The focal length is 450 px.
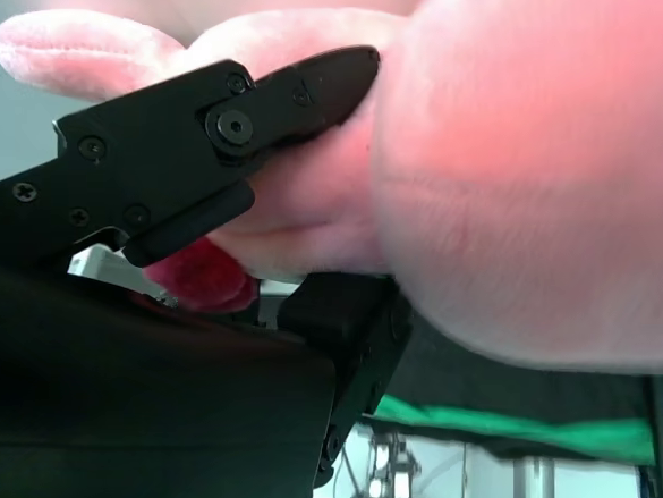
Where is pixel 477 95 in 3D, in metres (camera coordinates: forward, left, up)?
(0.080, -0.027, 0.028)

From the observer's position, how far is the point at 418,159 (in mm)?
88

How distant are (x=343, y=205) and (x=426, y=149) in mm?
24

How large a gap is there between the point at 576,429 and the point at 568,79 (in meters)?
0.598

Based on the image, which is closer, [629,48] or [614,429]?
[629,48]

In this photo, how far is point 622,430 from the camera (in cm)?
51.6

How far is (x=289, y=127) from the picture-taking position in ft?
0.283

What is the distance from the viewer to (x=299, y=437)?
0.260 feet

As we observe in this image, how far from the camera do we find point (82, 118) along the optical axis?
6.5 centimetres

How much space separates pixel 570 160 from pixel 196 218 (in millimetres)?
65

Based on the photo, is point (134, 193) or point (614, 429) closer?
point (134, 193)

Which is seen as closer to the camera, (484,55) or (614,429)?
(484,55)

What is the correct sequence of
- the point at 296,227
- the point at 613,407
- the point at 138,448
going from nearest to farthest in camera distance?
1. the point at 138,448
2. the point at 296,227
3. the point at 613,407

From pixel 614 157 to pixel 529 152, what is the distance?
0.013 metres

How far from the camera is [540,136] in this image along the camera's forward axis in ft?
0.246

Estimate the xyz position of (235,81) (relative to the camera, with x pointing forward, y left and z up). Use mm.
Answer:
(81, 17, 30)

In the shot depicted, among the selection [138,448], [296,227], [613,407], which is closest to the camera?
[138,448]

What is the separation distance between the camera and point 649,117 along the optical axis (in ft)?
0.221

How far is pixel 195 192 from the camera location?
7.7cm

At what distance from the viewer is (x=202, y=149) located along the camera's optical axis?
7.7cm

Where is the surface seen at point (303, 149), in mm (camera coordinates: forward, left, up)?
(97, 6, 22)

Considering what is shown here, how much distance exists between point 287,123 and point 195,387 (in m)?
0.050
